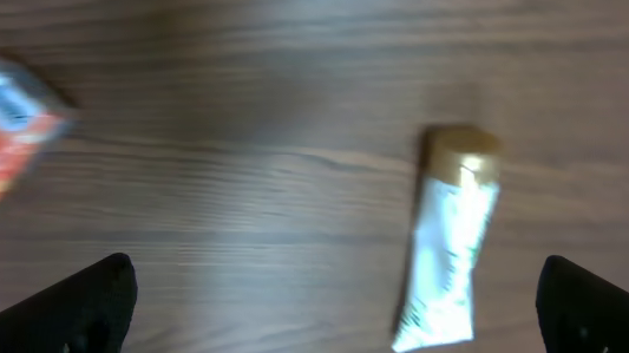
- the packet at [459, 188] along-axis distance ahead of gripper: 150 mm.
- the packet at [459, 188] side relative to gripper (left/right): Right.
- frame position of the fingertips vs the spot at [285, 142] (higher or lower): Lower.
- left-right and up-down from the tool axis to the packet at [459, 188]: Right: 88 mm, down: 71 mm.
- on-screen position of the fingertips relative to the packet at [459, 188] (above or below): Below.
